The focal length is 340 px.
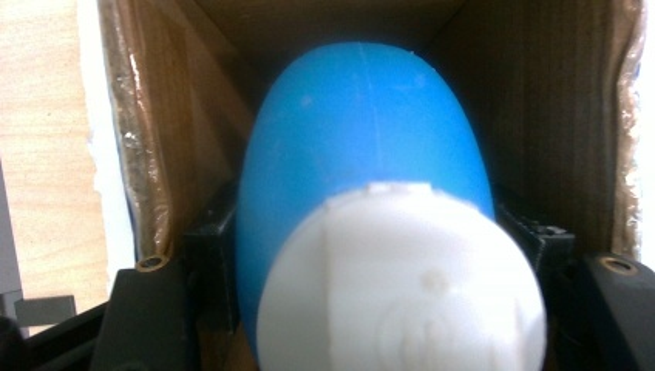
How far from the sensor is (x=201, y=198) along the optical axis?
8.3 centimetres

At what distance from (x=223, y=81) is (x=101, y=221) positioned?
7.82 inches

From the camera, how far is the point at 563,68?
0.255ft

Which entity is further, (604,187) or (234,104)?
(234,104)

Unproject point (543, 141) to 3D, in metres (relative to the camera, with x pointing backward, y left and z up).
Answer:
(-0.087, -0.056, 0.012)

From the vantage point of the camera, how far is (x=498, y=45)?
10.1cm

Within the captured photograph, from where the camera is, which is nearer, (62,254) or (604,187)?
(604,187)

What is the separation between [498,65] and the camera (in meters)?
0.102

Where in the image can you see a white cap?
[410,282]

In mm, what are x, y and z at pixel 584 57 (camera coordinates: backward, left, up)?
(-71, -55, 27)

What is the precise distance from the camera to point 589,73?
0.231 feet

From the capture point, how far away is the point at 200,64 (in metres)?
0.096

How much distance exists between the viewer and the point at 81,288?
0.834ft

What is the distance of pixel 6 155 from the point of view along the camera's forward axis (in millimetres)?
247

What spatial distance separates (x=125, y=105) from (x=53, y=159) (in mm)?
243

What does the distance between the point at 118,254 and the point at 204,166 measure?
207 millimetres

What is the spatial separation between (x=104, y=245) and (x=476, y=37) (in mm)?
274
